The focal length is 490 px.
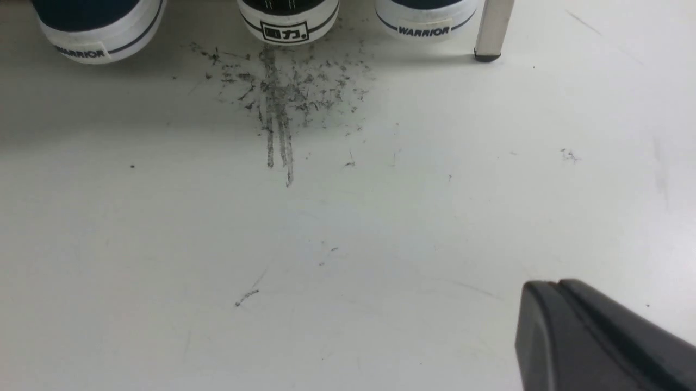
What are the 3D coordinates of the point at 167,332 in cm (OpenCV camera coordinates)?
(-12.1, 8.1, 31.2)

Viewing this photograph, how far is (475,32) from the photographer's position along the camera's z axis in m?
0.450

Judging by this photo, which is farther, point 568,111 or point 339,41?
point 339,41

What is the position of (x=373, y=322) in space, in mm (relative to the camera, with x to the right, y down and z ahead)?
(9, 75, 312)

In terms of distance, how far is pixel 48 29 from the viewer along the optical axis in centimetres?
31.1

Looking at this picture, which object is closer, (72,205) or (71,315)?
(71,315)

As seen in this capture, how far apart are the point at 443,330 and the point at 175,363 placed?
166mm

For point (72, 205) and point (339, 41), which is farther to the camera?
point (339, 41)

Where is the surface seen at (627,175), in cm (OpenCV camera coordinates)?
(19.9, -2.2, 36.6)

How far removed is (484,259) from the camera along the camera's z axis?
0.333 meters

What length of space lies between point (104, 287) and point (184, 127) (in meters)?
0.139

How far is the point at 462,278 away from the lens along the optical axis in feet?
1.071

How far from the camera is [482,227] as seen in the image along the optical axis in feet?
1.135

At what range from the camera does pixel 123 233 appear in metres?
0.349

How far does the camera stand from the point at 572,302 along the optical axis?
9.7cm

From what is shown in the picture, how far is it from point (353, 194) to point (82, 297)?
0.194 metres

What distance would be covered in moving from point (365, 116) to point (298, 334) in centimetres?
18.4

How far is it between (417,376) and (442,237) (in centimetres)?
9.6

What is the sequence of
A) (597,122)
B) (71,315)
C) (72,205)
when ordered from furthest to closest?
(597,122) > (72,205) > (71,315)

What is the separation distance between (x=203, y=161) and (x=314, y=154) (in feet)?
0.280

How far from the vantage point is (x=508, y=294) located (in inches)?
12.61

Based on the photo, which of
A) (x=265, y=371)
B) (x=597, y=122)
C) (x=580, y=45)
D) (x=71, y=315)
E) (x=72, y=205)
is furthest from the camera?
(x=580, y=45)

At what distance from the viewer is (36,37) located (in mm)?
459
